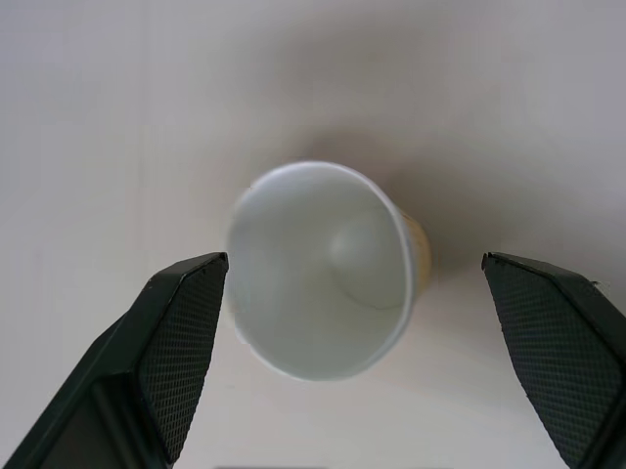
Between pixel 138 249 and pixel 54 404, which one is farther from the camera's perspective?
pixel 138 249

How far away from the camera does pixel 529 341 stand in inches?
3.27

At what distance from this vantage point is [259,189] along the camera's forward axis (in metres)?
0.133

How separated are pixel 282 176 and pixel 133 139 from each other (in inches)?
8.51

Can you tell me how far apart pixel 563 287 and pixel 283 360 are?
0.291ft

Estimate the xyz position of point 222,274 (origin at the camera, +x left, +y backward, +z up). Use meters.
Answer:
(0.024, -0.100, -0.010)

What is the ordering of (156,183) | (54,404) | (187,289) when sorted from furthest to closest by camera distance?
(156,183), (187,289), (54,404)

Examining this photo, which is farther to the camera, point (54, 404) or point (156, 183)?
point (156, 183)

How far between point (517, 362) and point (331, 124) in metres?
0.161

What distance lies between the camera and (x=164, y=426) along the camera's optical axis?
66 millimetres

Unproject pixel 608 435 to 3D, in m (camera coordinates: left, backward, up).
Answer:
(-0.047, -0.061, -0.032)

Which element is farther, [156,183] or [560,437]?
[156,183]

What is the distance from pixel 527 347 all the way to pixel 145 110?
294 millimetres

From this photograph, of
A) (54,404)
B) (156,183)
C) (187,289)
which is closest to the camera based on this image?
(54,404)

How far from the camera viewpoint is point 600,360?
0.062 meters

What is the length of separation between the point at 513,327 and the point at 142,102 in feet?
0.965

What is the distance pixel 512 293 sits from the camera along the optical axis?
3.60 inches

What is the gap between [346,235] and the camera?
20.1 centimetres

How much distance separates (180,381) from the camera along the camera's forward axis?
0.235 feet

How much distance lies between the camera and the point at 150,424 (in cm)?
6.2

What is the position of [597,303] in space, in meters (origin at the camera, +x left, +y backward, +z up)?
(-0.051, -0.069, -0.012)

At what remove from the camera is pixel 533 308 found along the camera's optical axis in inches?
3.22

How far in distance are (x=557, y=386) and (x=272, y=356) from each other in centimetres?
8.5
